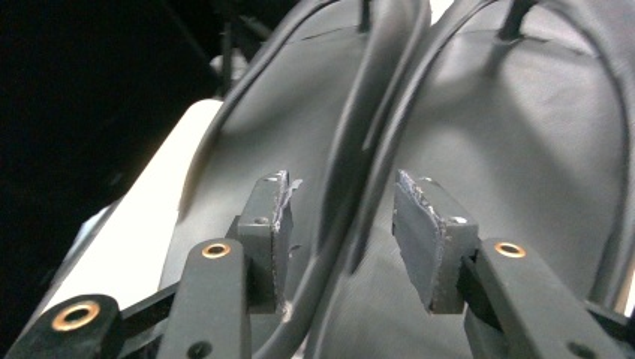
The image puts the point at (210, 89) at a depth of 1.50 metres.
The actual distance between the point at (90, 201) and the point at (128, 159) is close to 0.20 metres.
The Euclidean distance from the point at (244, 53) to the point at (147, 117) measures 0.59 metres.
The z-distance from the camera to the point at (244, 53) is 1.61 metres.
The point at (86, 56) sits 1.05 metres from the camera.
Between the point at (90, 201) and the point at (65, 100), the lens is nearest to the point at (65, 100).
